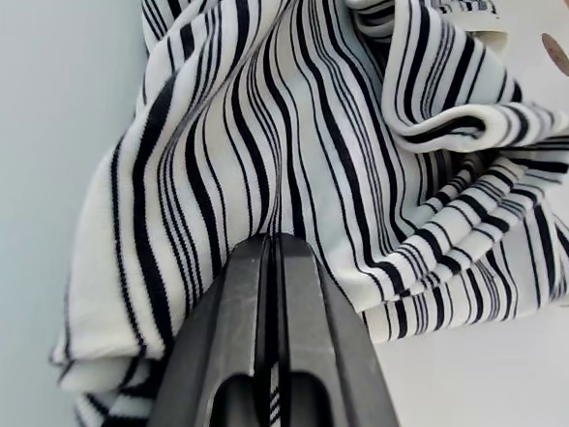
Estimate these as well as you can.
What depth does the camera see the surface at (x=495, y=86) at? Answer in inches. No need to be exact. 4 in
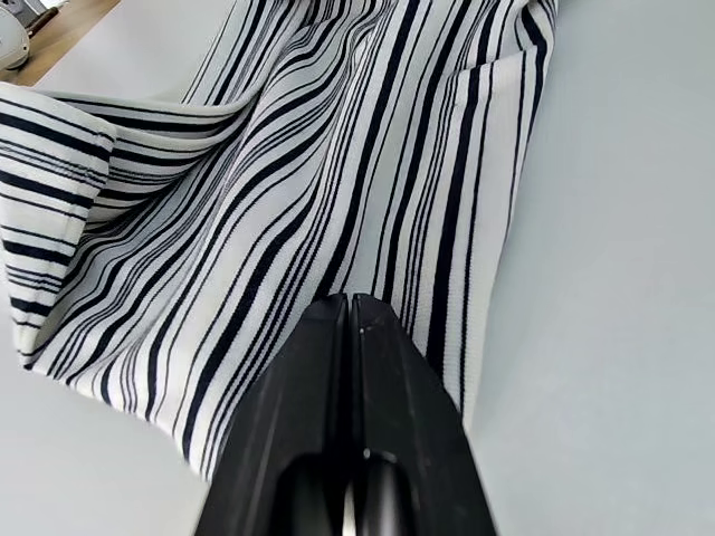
What depth does the camera see the striped cloth at pixel (x=278, y=201) at? Answer in inches. No need to be exact. 5 in
